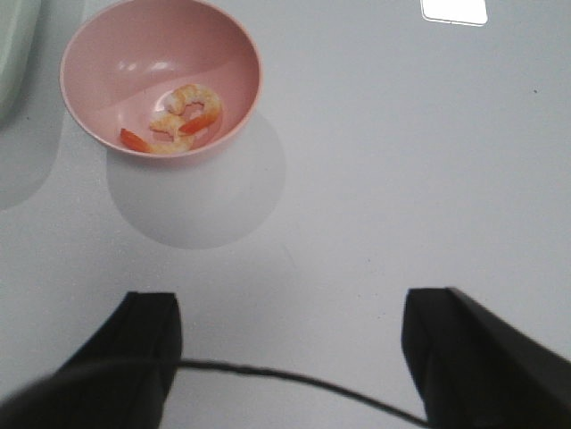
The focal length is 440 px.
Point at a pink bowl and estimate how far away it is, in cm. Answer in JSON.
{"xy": [144, 48], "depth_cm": 34.2}
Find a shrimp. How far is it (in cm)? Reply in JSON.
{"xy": [193, 93], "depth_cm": 35.1}
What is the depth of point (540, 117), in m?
0.400
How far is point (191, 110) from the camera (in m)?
0.346
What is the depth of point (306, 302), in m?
0.313
